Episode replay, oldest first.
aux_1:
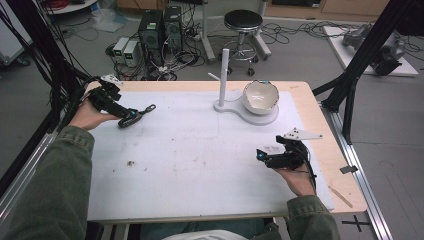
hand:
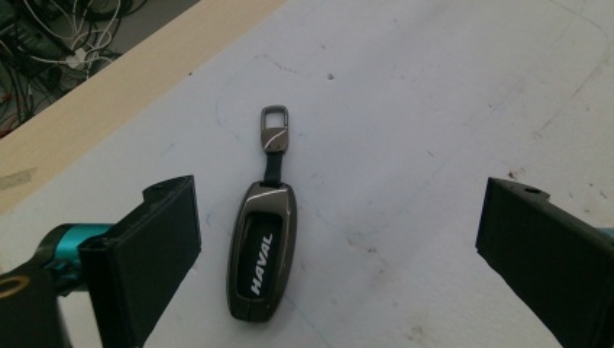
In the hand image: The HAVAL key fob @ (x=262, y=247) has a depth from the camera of 197 mm.
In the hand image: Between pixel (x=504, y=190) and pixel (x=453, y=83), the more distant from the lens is pixel (x=453, y=83).
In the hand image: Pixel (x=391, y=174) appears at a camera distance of 224 mm.
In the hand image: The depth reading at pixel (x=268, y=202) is 205 mm.
